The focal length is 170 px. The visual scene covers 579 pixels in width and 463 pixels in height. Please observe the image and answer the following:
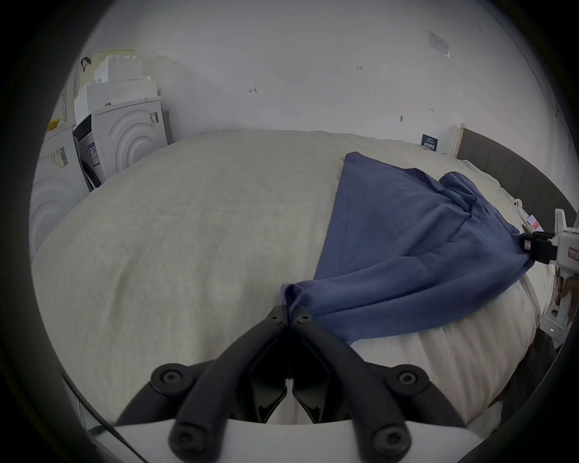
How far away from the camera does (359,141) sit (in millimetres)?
663

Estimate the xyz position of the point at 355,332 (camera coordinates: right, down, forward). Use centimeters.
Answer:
(5.3, 8.1, 11.6)

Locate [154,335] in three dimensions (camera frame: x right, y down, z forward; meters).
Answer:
(-0.118, 0.090, 0.100)

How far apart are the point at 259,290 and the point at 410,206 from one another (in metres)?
0.25

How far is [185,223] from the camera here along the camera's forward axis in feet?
0.69

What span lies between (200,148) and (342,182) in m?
0.53

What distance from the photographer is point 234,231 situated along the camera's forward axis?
0.20 m

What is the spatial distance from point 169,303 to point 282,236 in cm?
14.0

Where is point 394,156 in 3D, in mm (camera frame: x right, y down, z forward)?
(386, -277, 515)

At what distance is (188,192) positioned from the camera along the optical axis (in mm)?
274

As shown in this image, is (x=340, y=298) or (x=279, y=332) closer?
(x=279, y=332)

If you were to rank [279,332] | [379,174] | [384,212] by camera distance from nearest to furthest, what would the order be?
[279,332] → [384,212] → [379,174]

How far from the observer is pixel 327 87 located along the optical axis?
76.3cm

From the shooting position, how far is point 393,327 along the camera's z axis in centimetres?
11.3

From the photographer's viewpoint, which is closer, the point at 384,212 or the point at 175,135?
the point at 384,212

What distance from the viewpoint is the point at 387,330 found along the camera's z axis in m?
0.11

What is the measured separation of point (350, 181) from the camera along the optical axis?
0.29 m

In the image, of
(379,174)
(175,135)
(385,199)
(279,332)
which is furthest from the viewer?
(175,135)

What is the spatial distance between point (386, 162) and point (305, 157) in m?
0.26

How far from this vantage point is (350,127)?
3.013 ft

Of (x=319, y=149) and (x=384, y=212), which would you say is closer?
(x=384, y=212)

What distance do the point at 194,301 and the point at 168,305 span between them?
30 mm

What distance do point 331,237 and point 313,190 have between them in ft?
0.36
